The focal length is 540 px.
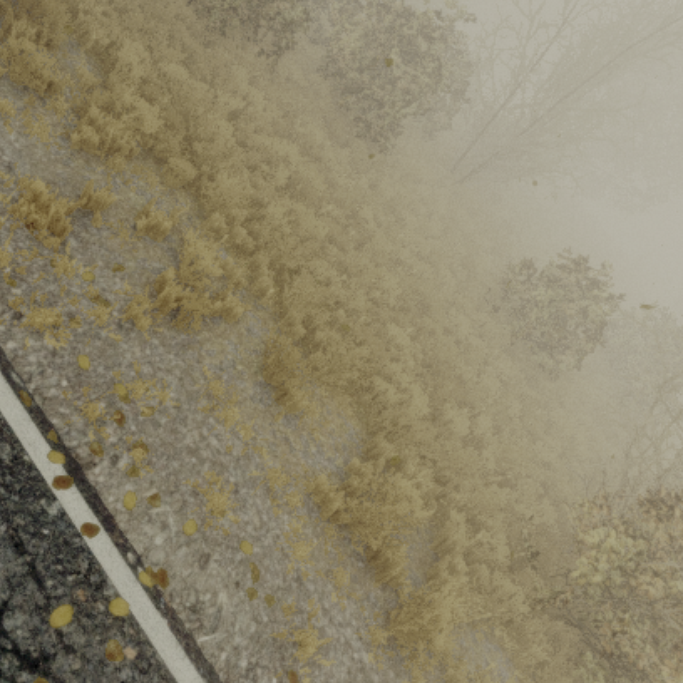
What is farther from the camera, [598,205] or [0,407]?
[598,205]

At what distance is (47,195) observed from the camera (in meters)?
4.98

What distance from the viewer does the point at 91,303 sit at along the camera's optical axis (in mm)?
5117

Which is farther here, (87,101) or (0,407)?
(87,101)

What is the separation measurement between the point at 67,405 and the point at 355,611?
347cm

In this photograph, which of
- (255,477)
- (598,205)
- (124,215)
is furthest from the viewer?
(598,205)

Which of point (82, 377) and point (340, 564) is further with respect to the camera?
point (340, 564)

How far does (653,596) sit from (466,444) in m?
3.28

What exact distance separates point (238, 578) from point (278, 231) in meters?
4.87

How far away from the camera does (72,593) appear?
3.75 meters

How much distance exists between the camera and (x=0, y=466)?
148 inches

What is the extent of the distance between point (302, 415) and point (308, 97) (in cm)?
861

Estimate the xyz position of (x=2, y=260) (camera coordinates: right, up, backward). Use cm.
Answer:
(-301, 73, -454)

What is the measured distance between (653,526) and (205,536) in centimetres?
578

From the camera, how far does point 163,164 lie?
7.16m

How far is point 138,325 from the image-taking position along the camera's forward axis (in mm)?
5360

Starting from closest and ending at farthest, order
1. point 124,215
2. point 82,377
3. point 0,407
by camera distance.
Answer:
point 0,407, point 82,377, point 124,215

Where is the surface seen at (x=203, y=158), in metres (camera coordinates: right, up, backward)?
(-2.08, 2.78, -7.67)

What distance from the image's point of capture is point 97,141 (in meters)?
5.95

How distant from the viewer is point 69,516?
396cm

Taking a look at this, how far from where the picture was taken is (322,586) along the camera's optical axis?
5.61m

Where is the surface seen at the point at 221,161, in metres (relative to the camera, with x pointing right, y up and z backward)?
(-1.86, 2.80, -7.90)
